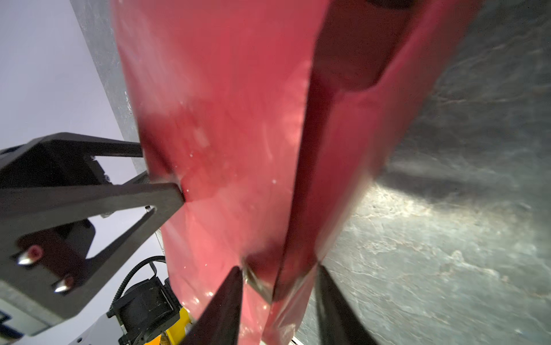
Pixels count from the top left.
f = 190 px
Could you tell me the side and height adjustment to line the gripper up with the shiny red-maroon wrapping paper at 278,92? In cm, please. Reply in plain English.
Move 0.1 centimetres to the right and 8.1 centimetres up to align with the shiny red-maroon wrapping paper at 278,92.
Tell me the distance from the viewpoint to the shiny red-maroon wrapping paper at 278,92. In cm, please. Reply in plain English.
The depth is 4.9 centimetres.
